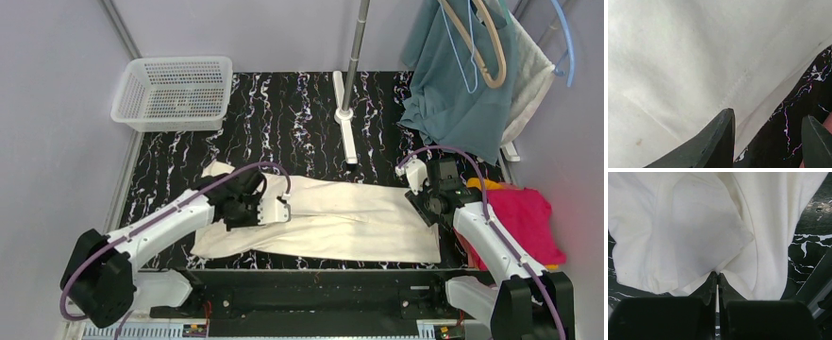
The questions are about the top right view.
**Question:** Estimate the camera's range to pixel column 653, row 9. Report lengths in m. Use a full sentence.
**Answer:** The distance from the camera to pixel column 653, row 9 is 0.156 m.

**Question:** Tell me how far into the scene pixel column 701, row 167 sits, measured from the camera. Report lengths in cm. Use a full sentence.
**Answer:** From the viewpoint of this photo, pixel column 701, row 167 is 8.6 cm away.

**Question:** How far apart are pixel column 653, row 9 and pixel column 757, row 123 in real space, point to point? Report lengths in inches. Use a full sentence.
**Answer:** The distance of pixel column 653, row 9 from pixel column 757, row 123 is about 3.6 in.

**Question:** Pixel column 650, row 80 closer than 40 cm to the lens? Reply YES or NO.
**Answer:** YES

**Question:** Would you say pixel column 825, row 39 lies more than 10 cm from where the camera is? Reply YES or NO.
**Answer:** YES

